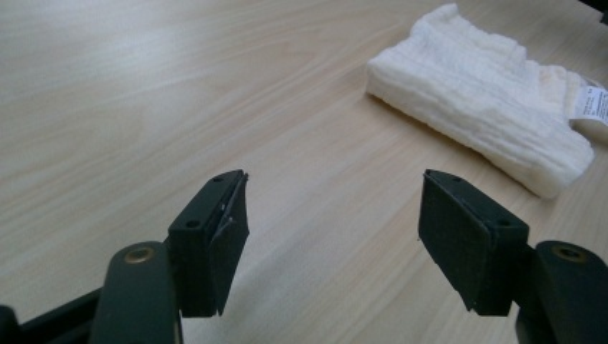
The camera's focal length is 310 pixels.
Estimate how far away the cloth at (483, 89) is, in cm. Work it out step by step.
True span: about 14.6 cm
Endpoints: (404, 41), (593, 156)
Span in pixels = sqrt((593 - 404)^2 + (156 - 41)^2) = 221 px
Distance = focal length * true span / span in pixels = 310 * 14.6 / 221 = 20.5 cm
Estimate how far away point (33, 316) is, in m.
0.123
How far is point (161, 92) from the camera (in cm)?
19.8
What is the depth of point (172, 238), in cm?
6.8
